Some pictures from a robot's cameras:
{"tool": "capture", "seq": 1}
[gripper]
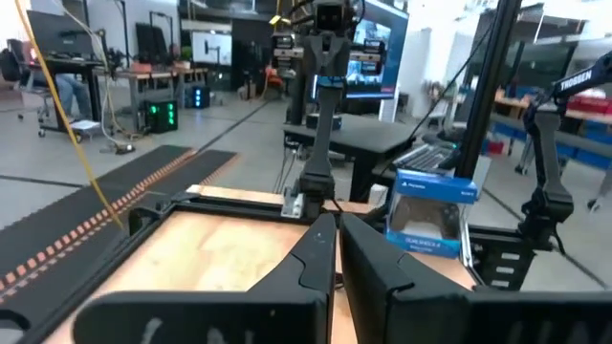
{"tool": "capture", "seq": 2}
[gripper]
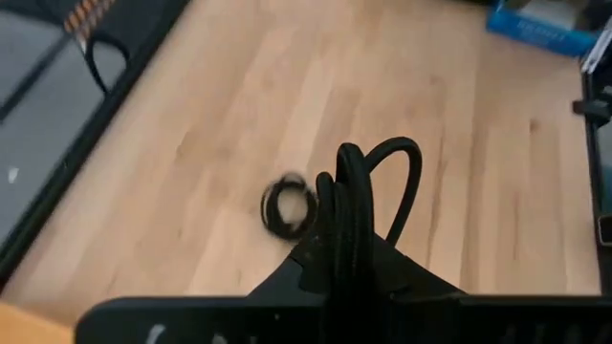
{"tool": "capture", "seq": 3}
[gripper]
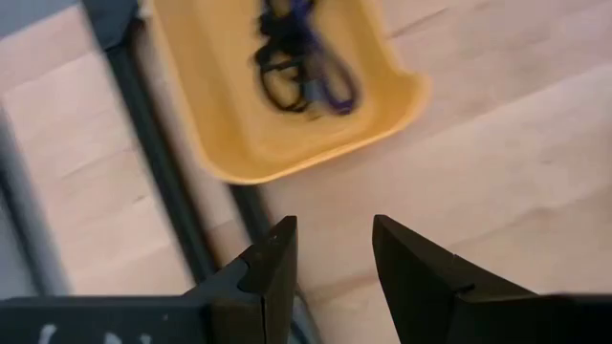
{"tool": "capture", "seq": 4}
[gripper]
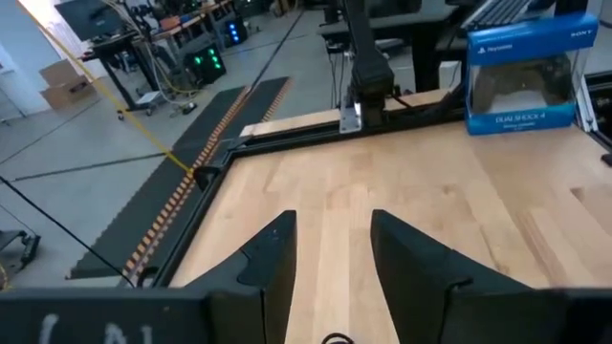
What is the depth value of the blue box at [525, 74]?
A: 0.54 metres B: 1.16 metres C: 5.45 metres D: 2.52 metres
A
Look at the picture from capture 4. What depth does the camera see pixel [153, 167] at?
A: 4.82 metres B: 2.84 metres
B
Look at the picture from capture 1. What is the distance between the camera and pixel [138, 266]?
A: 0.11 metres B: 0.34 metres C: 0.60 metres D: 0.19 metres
C
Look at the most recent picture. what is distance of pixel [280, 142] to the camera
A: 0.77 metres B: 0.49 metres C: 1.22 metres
A
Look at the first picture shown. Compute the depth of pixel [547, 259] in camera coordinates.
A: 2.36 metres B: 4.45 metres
A
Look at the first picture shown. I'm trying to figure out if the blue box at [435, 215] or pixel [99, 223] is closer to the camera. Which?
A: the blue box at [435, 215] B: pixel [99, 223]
A
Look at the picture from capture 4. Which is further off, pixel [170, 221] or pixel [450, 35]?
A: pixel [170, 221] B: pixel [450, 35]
A
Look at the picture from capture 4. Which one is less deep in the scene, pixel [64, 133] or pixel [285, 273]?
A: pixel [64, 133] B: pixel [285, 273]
B
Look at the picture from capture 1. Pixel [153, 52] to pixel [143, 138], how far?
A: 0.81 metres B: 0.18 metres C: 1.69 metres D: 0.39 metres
C
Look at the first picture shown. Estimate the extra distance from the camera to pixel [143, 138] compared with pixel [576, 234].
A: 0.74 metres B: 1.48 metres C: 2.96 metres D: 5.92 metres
B
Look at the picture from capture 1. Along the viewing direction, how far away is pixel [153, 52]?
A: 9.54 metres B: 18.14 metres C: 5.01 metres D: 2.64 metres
C
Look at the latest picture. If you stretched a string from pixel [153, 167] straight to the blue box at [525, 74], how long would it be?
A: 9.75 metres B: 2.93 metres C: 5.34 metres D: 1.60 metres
B
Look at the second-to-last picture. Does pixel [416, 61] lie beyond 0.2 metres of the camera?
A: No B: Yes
B
